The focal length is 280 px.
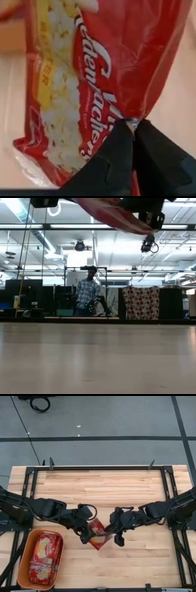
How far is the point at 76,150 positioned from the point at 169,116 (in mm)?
201

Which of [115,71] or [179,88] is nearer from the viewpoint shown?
[115,71]

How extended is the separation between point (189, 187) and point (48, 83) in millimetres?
100

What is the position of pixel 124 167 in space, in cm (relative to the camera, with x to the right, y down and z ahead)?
(0.6, 1.7, 6.8)

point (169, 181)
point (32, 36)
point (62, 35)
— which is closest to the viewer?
point (169, 181)

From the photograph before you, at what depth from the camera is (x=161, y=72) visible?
0.10m

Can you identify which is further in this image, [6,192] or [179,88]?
[179,88]

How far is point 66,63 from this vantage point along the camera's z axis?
0.417 ft

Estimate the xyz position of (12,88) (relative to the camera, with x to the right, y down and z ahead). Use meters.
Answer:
(-0.126, -0.014, 0.410)

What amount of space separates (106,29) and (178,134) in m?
0.23

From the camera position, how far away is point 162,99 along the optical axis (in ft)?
1.08

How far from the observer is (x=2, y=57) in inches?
17.63

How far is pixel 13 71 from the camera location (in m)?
0.42

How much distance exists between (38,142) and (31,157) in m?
0.01

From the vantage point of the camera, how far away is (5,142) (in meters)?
0.37

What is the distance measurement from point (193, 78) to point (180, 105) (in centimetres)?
4.0

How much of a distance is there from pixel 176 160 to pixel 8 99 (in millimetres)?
364

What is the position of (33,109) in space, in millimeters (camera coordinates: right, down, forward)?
(-37, 7, 162)

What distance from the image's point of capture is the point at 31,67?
15.3 cm

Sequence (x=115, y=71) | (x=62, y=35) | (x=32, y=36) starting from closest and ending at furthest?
(x=115, y=71) < (x=62, y=35) < (x=32, y=36)

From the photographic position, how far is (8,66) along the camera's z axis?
1.424 feet

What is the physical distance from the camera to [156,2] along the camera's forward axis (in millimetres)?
83

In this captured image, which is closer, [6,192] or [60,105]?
[6,192]
